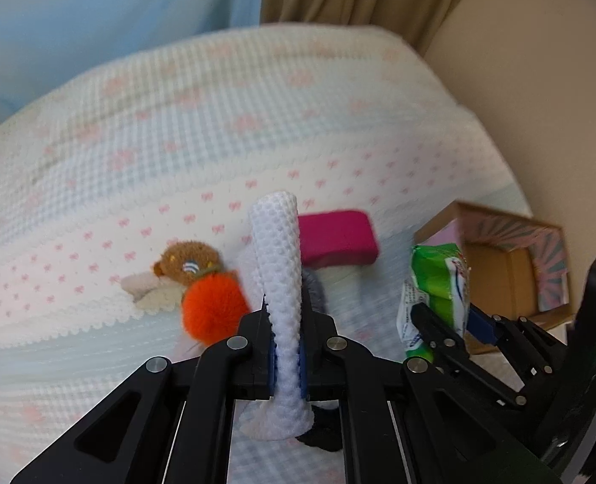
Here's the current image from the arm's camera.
Depth estimate for the spot at pixel 236,353, please. [metres] Round it. 0.07
What's the range from the camera to the spot at pixel 273,363? [metres] Round it. 0.08
Which one is more in the foreground, the spot at pixel 317,59 or the spot at pixel 116,147? spot at pixel 116,147
does the spot at pixel 483,339 exceed 0.097 metres in distance from the camera yes
What's the length of the vector from the spot at pixel 116,147 to the spot at pixel 236,353? [metres] Round it. 0.41
The spot at pixel 166,27 — depth? [metres] Round it. 0.43
